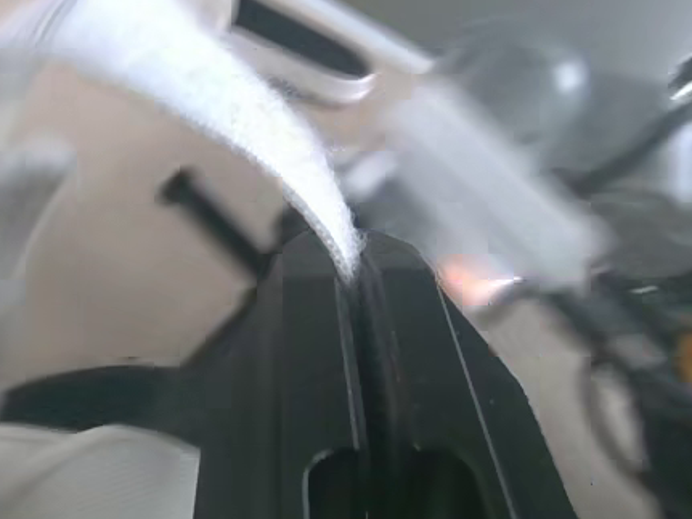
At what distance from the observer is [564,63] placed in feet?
0.721

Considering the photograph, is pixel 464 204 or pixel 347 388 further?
pixel 464 204

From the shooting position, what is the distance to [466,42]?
229 millimetres

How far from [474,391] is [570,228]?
100mm

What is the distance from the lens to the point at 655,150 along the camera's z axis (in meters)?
0.226

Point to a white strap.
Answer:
(204, 69)

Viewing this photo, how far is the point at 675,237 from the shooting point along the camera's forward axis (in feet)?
0.812

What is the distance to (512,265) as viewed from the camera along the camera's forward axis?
152 mm

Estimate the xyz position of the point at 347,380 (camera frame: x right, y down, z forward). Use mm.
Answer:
(0, 12, 64)

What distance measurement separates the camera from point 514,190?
15.6 cm

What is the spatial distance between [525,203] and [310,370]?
105 millimetres

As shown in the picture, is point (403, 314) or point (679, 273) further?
point (679, 273)

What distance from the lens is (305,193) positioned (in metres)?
0.079

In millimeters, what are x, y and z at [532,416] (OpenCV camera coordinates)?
(18, 16, 65)

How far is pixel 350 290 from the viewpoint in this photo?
3.09 inches

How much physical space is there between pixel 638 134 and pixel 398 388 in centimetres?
19.7

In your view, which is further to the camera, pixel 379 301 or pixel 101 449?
pixel 101 449
